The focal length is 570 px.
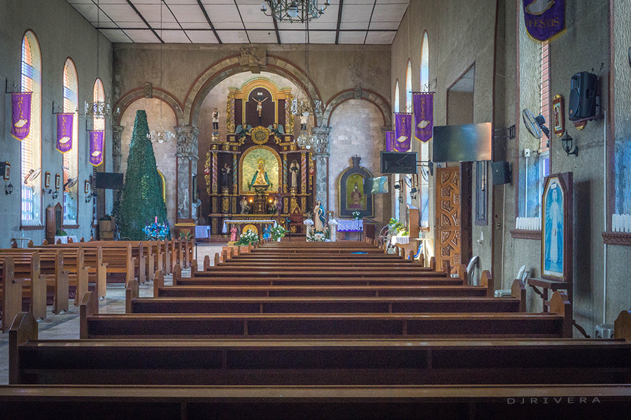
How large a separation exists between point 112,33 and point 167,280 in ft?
37.6

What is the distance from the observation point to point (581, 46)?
5.92m

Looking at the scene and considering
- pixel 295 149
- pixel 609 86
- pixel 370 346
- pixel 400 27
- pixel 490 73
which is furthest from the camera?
pixel 295 149

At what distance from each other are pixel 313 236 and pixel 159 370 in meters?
16.8

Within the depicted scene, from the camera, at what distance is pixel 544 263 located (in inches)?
247

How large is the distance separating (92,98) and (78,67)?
4.30ft

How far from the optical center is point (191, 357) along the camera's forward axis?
2.74m

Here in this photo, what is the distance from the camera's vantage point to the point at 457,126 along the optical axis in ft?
29.4

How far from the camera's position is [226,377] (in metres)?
2.70

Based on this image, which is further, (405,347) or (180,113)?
(180,113)

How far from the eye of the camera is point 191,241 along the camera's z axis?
15.3 m

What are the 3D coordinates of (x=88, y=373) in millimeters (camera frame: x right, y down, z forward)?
(-1066, 766, 2668)

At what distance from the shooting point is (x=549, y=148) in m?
6.72

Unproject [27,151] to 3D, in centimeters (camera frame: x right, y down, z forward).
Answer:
(-776, -157, 1531)

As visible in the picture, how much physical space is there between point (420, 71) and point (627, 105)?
10.8 m

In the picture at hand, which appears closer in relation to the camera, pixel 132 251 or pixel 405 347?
pixel 405 347

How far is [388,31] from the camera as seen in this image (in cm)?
2002

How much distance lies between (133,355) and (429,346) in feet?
4.64

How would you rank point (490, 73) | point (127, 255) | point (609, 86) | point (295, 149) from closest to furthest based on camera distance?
point (609, 86) < point (490, 73) < point (127, 255) < point (295, 149)

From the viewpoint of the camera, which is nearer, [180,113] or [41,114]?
[41,114]

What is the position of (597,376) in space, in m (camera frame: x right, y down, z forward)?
(1.33, 0.78, 2.68)

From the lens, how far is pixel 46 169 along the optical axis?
52.2 feet

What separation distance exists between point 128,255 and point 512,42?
7.72 m
